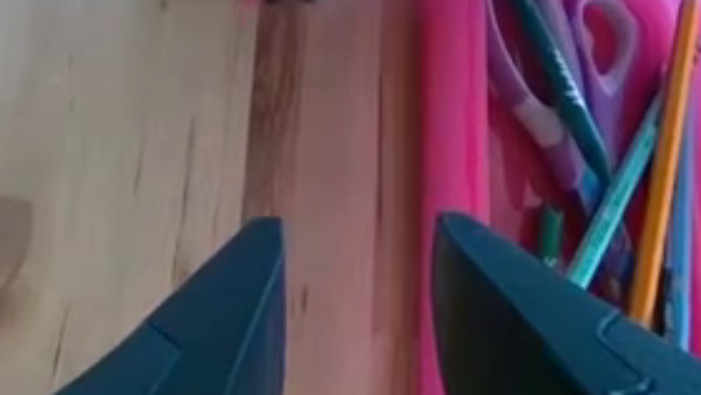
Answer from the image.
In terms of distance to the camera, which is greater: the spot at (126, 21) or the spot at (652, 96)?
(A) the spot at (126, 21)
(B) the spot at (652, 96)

(B)

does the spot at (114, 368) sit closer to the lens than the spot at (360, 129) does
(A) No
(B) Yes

(B)

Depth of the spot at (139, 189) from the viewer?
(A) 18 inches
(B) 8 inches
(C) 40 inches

(B)

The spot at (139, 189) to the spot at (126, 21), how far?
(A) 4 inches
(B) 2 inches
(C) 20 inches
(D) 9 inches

(B)

